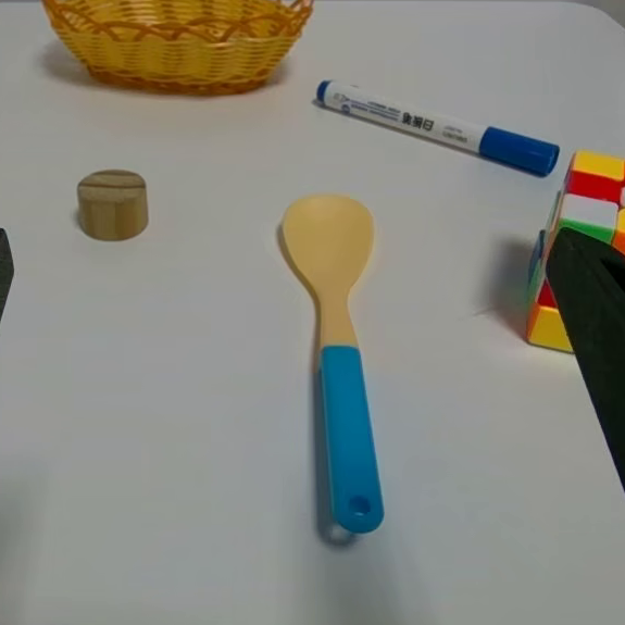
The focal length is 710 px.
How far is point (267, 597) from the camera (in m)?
0.201
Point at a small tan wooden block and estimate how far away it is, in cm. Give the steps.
Pixel: (112, 203)
Edges: (77, 205), (147, 205)
Span in pixels = 147 - 77 = 70 px
Real span ≈ 3.2 cm
Depth = focal length × real span / span in pixels = 710 × 3.2 / 70 = 32.5 cm
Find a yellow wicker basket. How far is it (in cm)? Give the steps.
Pixel: (178, 25)
Edges: (50, 25), (303, 30)
Span in pixels = √((303 - 50)² + (30 - 25)²) = 253 px
Real span ≈ 16.6 cm
Depth = focal length × real span / span in pixels = 710 × 16.6 / 253 = 46.6 cm
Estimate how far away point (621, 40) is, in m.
0.536
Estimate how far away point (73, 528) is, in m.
0.218
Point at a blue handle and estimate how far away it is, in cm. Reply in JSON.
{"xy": [349, 429], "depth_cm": 22.3}
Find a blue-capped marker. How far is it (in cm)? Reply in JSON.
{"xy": [434, 126], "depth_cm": 39.6}
